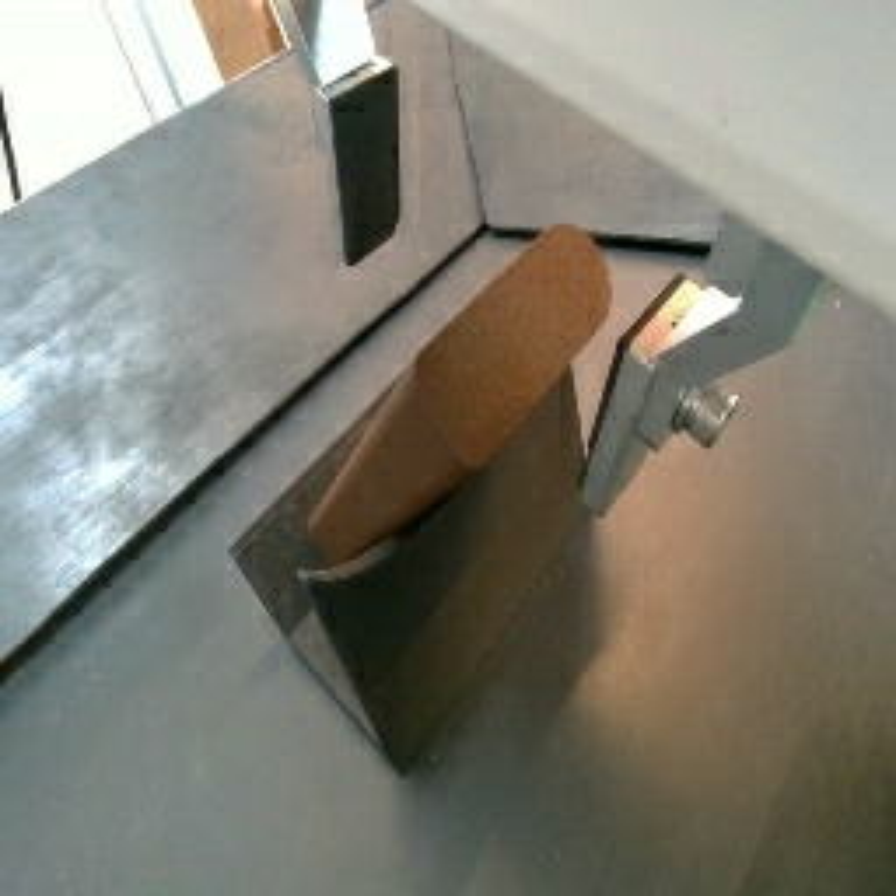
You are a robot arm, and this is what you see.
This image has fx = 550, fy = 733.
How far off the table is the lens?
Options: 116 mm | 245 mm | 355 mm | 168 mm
168 mm
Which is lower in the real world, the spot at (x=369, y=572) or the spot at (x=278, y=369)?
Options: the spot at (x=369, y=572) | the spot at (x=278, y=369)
the spot at (x=278, y=369)
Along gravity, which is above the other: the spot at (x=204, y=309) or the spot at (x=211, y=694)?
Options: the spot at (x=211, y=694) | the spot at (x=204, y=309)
the spot at (x=204, y=309)
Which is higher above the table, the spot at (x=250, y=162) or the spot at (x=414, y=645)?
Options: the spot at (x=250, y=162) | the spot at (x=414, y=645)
the spot at (x=250, y=162)
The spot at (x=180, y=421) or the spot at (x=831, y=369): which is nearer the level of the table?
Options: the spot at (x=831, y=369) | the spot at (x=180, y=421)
the spot at (x=831, y=369)
